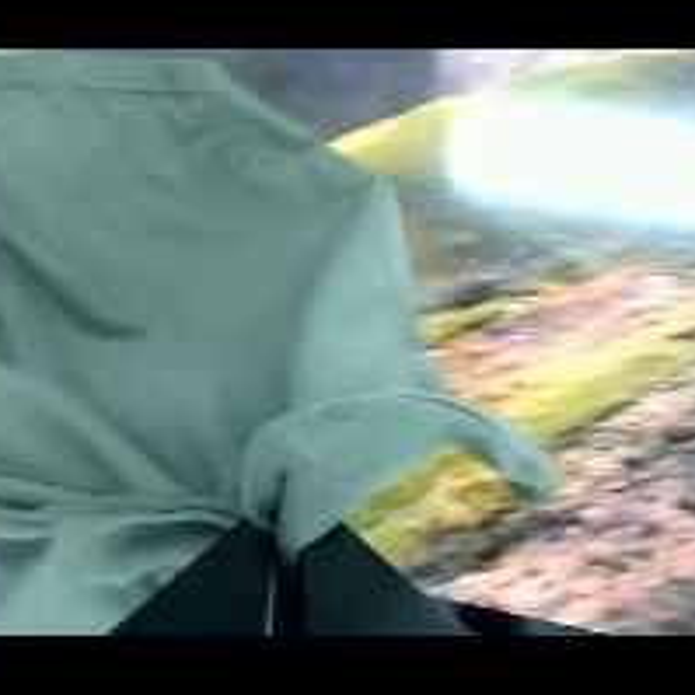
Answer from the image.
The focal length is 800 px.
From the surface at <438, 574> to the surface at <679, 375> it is 169 mm.
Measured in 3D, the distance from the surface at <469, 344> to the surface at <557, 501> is 99 mm.
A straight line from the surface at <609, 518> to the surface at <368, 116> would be 256 mm long.
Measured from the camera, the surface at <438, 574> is 455 mm away.
